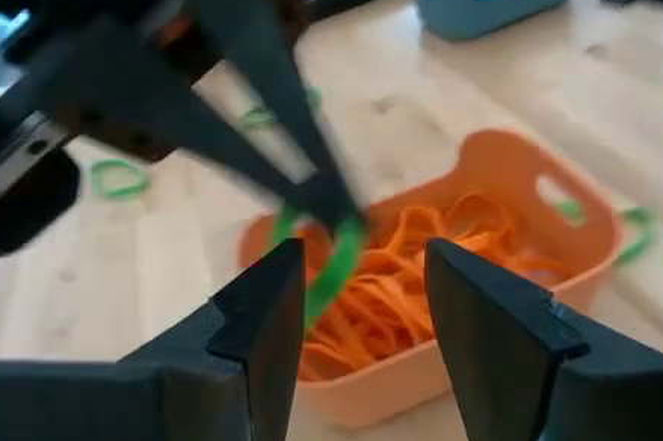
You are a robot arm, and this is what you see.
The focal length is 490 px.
Is the Euclidean distance from the gripper fingertips to the orange basket at (x=508, y=168) greater than 7.7 centimetres? True or false?
True
Would a robot that picked up the orange basket at (x=508, y=168) and carried it to the blue basket at (x=458, y=15) need to move it farther from the camera or closer to the camera?
farther
Hey, are your fingertips off to the right of the blue basket at (x=458, y=15)? True or false?
False
To bring the orange basket at (x=508, y=168) over to the blue basket at (x=458, y=15), does the robot need to move it down or up in the image?
up
